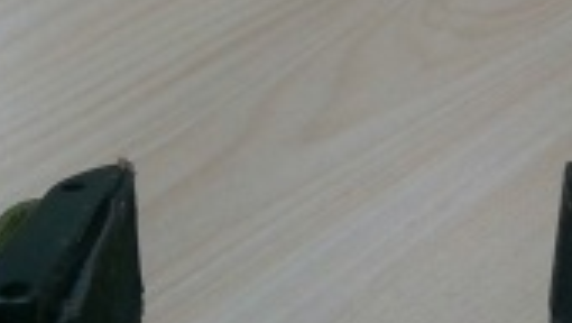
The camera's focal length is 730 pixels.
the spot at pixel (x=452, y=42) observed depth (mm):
274
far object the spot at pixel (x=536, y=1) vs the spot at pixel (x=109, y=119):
spot at pixel (x=536, y=1)
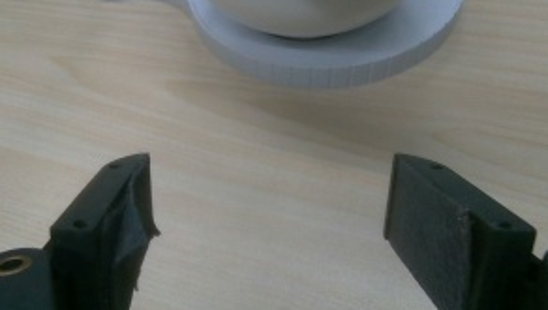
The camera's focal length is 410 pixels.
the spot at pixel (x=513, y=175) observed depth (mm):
192
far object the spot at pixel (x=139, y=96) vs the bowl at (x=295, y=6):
spot at pixel (x=139, y=96)
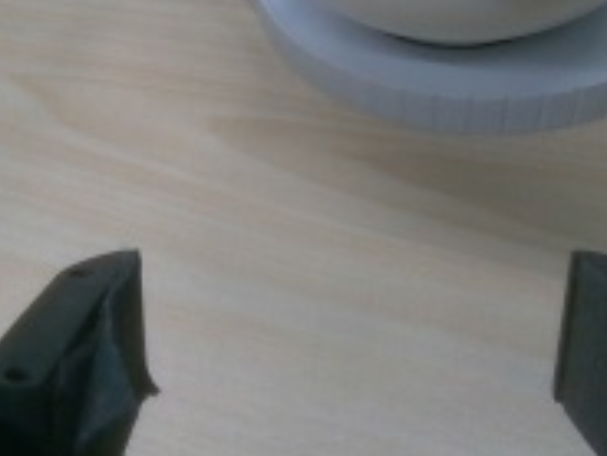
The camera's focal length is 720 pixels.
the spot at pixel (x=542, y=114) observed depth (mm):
215
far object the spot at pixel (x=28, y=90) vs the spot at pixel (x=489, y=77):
spot at pixel (x=28, y=90)
